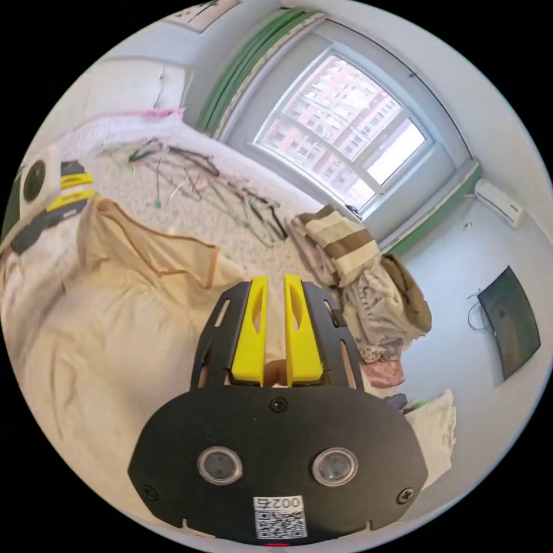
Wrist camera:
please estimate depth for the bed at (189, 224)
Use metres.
0.48 metres

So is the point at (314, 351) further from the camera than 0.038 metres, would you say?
Yes

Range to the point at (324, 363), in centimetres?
6 centimetres

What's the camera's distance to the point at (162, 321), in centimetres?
29 centimetres

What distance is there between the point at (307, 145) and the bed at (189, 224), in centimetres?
220 centimetres

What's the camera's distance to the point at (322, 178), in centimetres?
211 centimetres

